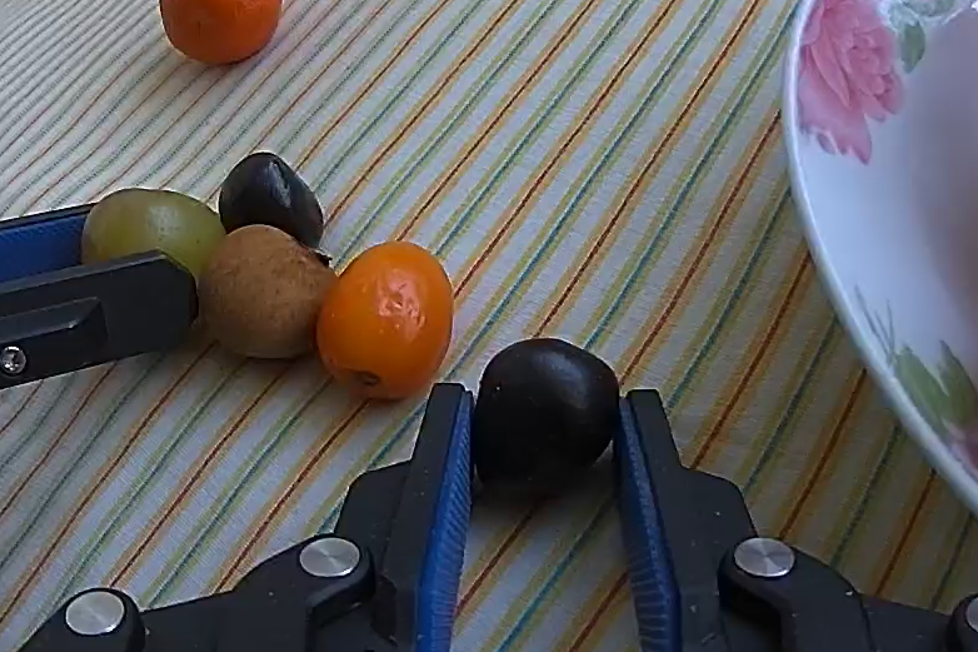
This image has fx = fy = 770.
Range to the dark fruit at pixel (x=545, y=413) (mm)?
The depth is 111 mm.
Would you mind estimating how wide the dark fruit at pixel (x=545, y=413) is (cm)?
About 2 cm across.
